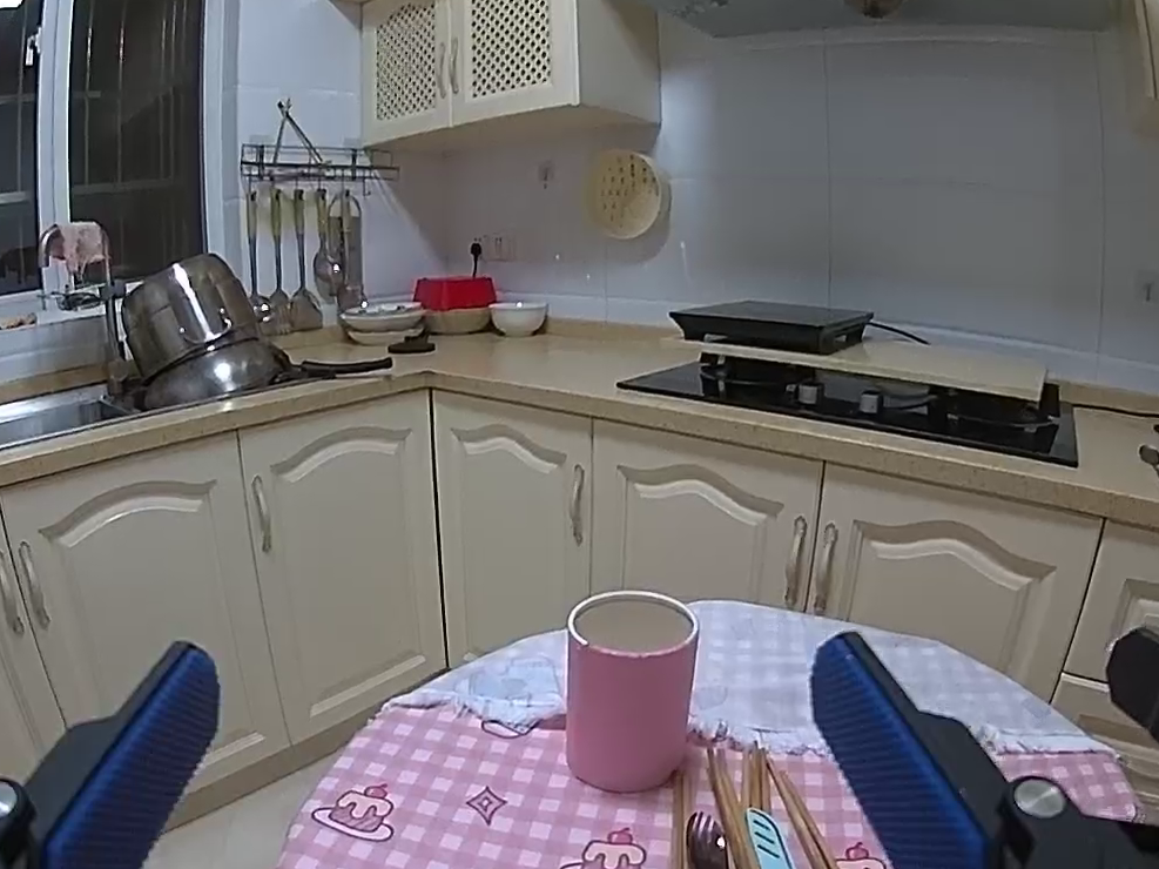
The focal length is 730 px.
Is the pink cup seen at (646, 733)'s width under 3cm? no
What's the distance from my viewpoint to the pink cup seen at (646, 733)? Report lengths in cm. 41.5cm
